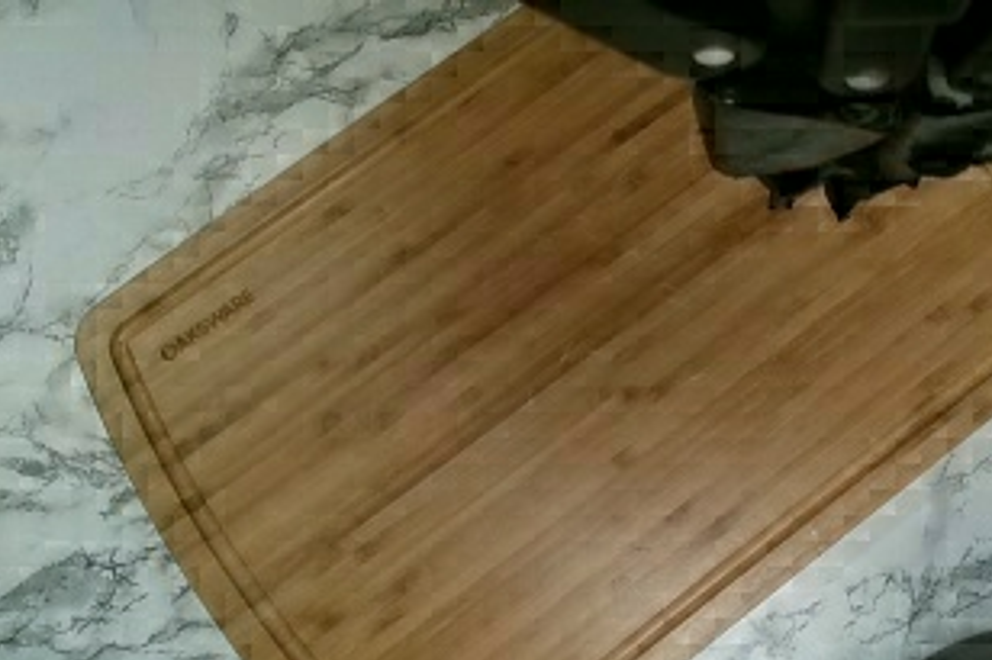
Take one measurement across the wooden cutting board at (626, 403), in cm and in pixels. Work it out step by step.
Real size ≈ 29.3 cm
Edges: (404, 93), (764, 595)
Apparent size = √((764 - 404)² + (595 - 93)²) = 618 px
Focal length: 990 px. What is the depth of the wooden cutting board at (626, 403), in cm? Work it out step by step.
Depth = focal length · real size / apparent size = 990 · 29.3 / 618 = 46.9 cm
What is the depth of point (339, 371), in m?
0.459
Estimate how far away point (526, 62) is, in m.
0.485
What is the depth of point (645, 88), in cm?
48.1
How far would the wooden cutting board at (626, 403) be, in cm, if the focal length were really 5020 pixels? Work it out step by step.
Depth = focal length · real size / apparent size = 5020 · 29.3 / 618 = 238.0 cm
